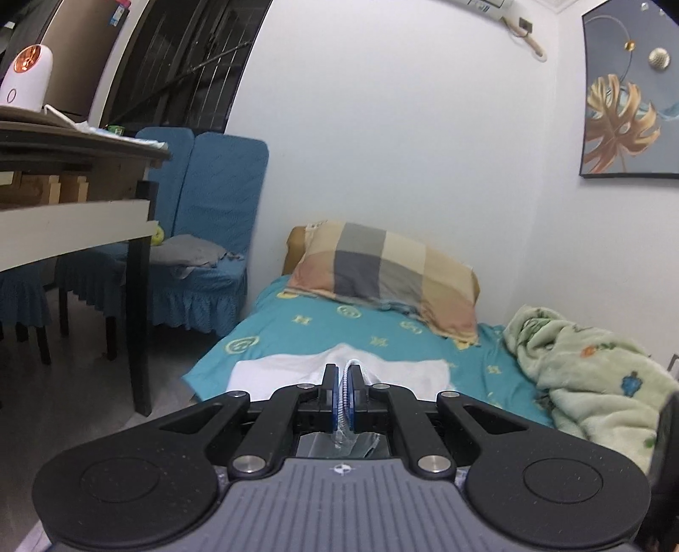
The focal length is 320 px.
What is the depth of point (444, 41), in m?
1.138
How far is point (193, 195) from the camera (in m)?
1.236
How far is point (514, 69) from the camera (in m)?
1.163
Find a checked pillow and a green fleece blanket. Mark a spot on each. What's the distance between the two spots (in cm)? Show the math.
Checked pillow: at (382, 276), depth ≈ 114.6 cm
Green fleece blanket: at (594, 373), depth ≈ 49.8 cm
Offset in the image plane ≈ 45.0 cm
Depth offset = 114.6 - 49.8 = 64.8 cm
Distance = √(offset in the image plane² + depth offset²) = √(45.0² + 64.8²) = 78.9 cm
